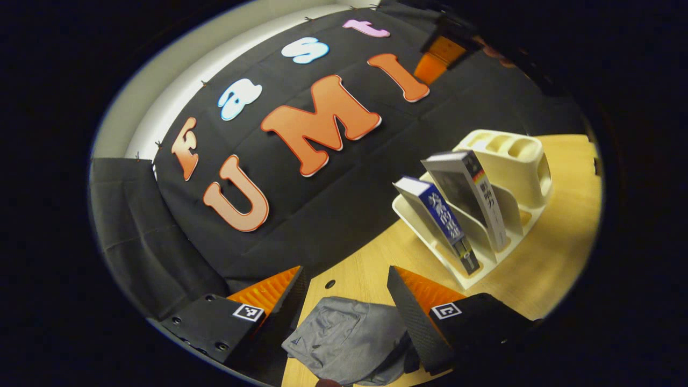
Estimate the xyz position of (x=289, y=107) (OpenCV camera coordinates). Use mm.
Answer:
(-211, -408, 567)

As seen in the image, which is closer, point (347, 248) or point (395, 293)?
point (395, 293)

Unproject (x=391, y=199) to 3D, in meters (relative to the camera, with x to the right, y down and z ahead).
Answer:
(0.207, 0.004, 0.721)

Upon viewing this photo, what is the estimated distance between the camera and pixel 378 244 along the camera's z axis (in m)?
0.700

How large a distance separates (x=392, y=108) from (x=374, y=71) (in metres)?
0.216

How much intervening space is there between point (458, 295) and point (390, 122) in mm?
647

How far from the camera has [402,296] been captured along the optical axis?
0.100 meters

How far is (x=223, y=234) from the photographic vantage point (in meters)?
0.718

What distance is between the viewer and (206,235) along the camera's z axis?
710mm

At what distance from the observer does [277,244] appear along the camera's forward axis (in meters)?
0.748

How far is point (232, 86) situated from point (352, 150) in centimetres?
71.3

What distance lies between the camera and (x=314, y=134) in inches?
23.59

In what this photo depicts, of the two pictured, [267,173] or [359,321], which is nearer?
[359,321]

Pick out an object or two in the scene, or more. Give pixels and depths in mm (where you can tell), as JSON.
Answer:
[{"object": "grey schoolbag", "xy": [349, 338]}, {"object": "dark-covered book", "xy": [472, 199]}, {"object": "blue-spined book", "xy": [441, 220], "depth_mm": 232}, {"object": "wooden table", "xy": [548, 258]}, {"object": "cream bookshelf", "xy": [516, 162]}]

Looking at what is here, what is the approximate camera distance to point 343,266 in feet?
2.400

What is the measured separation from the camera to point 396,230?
0.700m

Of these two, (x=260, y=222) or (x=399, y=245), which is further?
(x=260, y=222)

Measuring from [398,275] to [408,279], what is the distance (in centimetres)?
1.2
